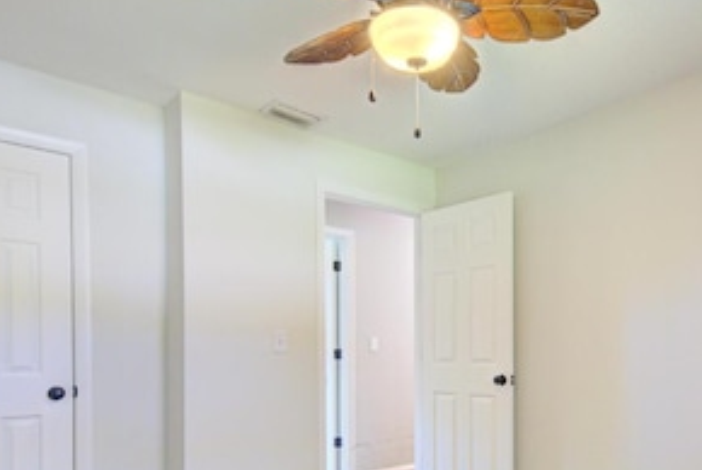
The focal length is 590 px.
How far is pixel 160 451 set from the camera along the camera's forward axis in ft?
10.3

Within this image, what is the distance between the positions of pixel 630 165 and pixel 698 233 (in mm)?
523

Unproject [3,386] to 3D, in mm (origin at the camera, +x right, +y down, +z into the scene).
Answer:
(-1458, 692, 2859)

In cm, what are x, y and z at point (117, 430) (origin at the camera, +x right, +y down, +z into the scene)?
(-110, 98, 306)

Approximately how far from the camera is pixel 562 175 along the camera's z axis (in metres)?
3.17

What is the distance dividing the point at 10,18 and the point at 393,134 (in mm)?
1744

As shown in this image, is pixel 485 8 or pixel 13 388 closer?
pixel 485 8

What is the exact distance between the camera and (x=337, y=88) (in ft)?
9.98

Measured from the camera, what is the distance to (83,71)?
10.2ft

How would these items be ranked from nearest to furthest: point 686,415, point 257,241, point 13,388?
point 686,415
point 13,388
point 257,241

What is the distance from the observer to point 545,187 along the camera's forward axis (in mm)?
3269

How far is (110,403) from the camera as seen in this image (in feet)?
10.0

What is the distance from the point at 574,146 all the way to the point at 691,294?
106 cm

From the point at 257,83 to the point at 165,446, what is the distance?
1.85 meters

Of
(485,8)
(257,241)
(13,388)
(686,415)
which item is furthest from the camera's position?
(257,241)

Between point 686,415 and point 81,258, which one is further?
point 81,258

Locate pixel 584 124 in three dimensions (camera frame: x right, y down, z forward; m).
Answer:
(1.25, -0.57, 3.09)

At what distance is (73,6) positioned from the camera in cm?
256

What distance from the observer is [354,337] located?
4.86m

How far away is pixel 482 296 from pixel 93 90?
86.9 inches

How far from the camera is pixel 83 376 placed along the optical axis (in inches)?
119

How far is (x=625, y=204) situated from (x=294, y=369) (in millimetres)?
1989

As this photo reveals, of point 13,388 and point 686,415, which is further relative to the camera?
point 13,388
